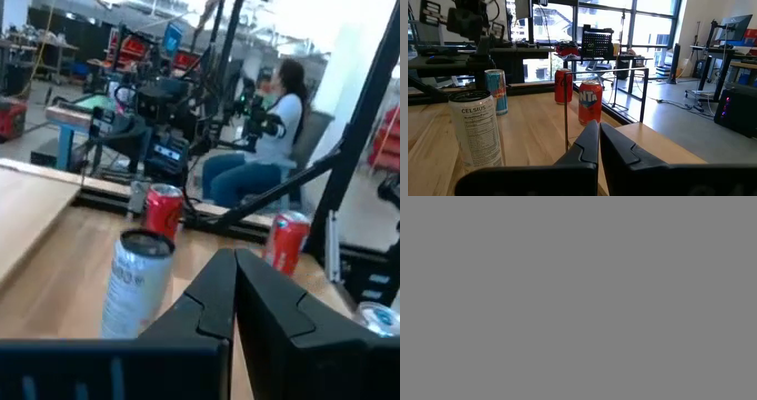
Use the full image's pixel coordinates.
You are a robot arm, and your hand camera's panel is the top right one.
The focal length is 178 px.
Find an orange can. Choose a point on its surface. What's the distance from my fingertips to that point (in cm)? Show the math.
Where the fingertips would meet: at (603, 128), depth ≈ 10.9 cm
Orange can: at (590, 102), depth ≈ 48.0 cm
Forward = object depth - fingertip depth = 48.0 - 10.9 = 37.1 cm
Right of the fingertips ≈ 0.3 cm
Down from the fingertips ≈ -0.7 cm
Total distance = √(forward² + right² + down²) = √(37.1² + 0.3² + (-0.7)²) = 37.1 cm
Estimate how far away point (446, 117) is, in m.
0.512
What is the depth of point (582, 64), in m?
3.398
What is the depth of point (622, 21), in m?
4.089
